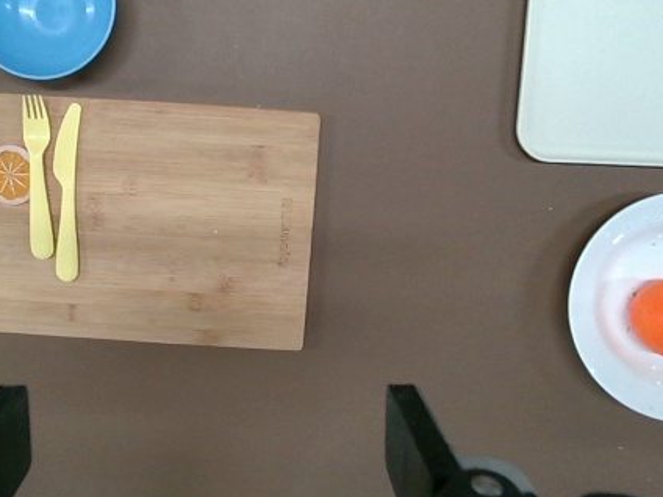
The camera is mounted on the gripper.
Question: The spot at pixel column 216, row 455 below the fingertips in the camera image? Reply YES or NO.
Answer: YES.

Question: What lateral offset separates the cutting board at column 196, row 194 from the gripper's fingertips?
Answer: 4.0 cm to the left.

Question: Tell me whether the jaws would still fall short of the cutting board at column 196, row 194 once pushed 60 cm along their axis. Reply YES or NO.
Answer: NO.

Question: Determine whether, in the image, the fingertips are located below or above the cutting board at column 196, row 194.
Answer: Below.

